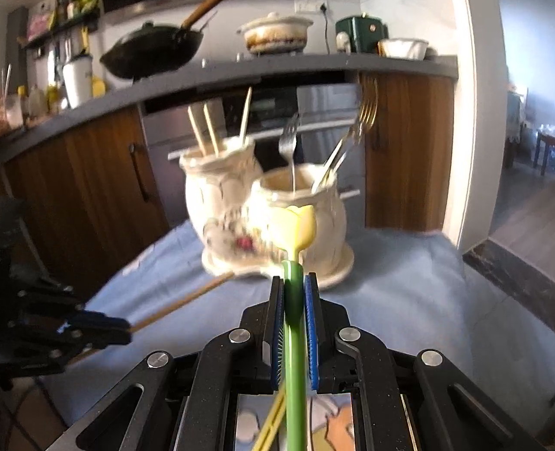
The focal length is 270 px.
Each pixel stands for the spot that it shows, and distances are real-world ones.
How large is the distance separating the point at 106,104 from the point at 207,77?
0.245m

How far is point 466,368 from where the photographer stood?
0.158m

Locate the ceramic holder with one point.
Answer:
[264, 214]

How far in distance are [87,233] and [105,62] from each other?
532mm

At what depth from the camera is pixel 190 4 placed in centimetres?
81.8

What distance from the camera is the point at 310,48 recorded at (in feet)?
3.473

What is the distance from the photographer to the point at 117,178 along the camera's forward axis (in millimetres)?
570

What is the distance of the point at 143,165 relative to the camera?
0.581m

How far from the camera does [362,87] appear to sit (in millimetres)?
657

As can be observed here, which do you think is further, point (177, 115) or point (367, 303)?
point (177, 115)

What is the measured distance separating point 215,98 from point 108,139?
28.5 cm

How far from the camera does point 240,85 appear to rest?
2.139 feet

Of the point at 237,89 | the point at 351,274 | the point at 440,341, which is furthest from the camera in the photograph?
the point at 237,89

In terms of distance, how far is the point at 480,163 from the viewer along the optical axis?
795 mm

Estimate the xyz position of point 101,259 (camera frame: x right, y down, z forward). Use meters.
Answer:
(-0.499, 0.098, 0.629)

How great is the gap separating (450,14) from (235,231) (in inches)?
41.74

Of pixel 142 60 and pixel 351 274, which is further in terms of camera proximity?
pixel 142 60

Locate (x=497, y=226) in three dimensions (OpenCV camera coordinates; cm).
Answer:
(120.9, 1.3, 110.3)
